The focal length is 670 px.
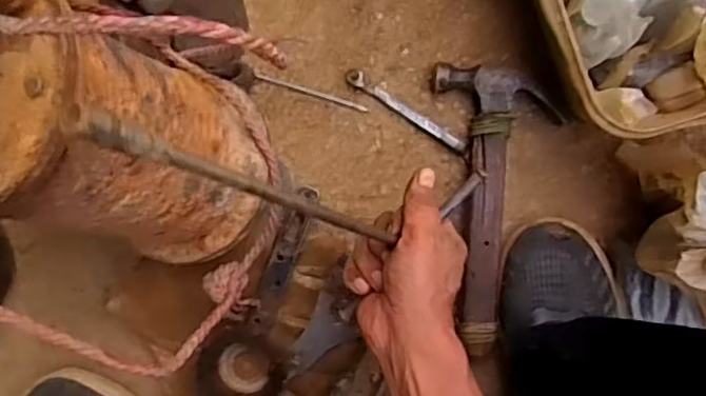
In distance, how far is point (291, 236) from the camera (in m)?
0.60

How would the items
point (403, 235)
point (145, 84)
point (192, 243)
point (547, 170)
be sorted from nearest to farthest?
1. point (145, 84)
2. point (403, 235)
3. point (192, 243)
4. point (547, 170)

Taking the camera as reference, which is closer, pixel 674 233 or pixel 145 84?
pixel 145 84

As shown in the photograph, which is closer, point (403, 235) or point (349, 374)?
point (403, 235)

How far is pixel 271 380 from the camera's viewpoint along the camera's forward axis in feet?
1.93

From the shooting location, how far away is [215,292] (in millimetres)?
520

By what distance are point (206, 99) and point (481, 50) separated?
0.810 ft

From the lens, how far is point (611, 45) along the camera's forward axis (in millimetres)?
498

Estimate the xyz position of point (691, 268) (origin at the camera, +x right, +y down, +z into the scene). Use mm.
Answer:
(235, 49, 463)

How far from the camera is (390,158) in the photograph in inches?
23.76

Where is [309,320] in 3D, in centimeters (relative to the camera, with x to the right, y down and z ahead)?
(-4.0, 11.3, 61.5)

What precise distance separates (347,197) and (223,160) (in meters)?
0.15

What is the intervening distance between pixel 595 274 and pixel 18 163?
0.45m

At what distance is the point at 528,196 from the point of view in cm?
59.8

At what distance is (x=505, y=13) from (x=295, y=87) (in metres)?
0.20

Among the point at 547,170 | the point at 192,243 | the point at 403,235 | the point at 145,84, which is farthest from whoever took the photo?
the point at 547,170

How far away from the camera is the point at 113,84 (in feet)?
1.28

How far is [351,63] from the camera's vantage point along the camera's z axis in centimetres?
59.3

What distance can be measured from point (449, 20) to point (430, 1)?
2.3cm

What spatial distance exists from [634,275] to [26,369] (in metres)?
0.57

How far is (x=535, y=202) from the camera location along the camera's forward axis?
0.60 metres

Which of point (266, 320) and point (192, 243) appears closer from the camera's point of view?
point (192, 243)

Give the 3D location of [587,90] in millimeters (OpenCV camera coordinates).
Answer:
(168, -77, 479)
